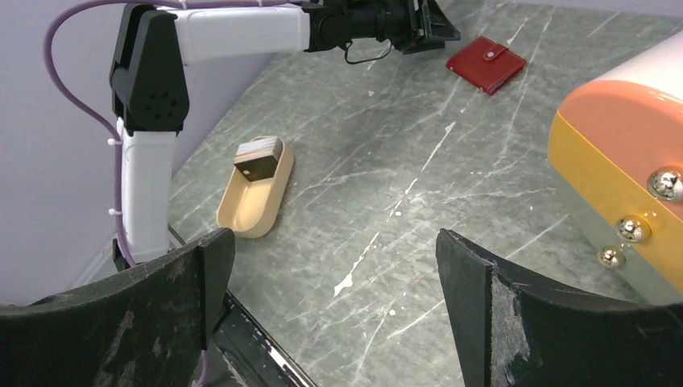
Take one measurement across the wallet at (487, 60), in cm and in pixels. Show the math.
True size ≈ 8.3 cm
Edges: (472, 84), (499, 43)
Size in the image = sqrt((499 - 472)^2 + (84 - 43)^2) = 49 px
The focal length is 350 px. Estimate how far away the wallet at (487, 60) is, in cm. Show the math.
Distance = focal length * true size / size in the image = 350 * 8.3 / 49 = 59.3 cm
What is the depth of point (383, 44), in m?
0.709
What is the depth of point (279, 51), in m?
0.456
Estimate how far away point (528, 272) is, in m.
0.094
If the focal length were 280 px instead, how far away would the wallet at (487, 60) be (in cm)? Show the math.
Distance = focal length * true size / size in the image = 280 * 8.3 / 49 = 47.4 cm
